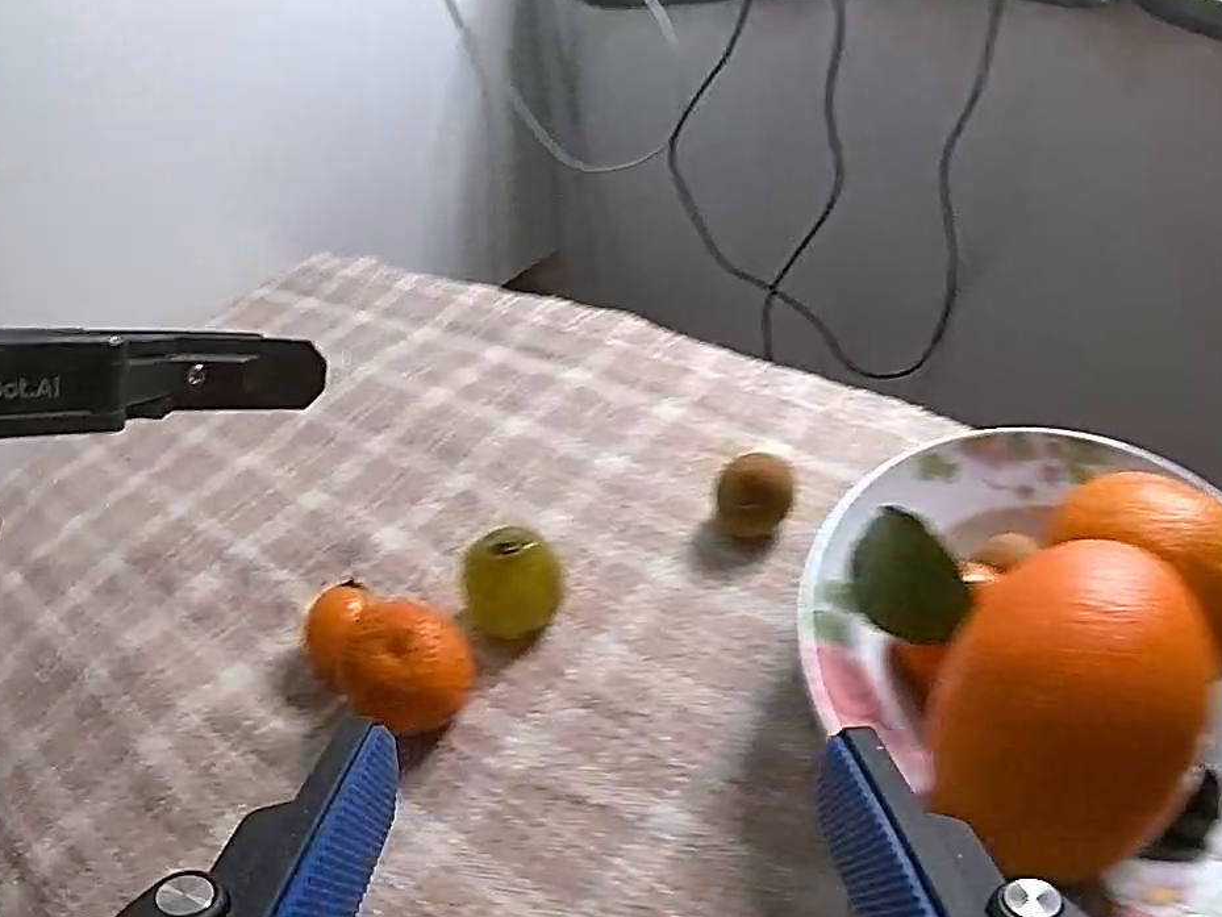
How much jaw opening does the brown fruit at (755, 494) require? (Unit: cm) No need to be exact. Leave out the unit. 3
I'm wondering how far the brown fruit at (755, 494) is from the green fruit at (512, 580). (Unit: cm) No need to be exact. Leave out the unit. 9
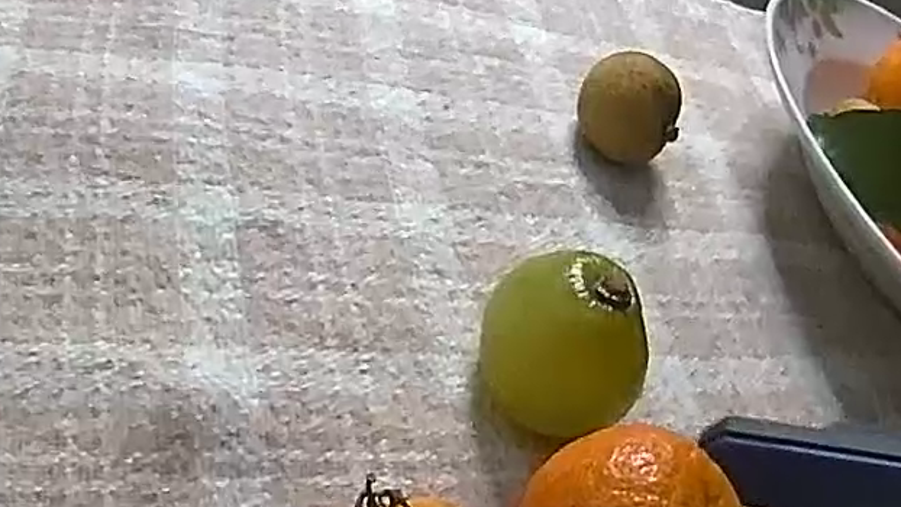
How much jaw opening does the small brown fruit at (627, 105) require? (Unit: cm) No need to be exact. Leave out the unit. 3
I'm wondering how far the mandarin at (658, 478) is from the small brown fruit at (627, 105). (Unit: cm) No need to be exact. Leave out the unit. 12
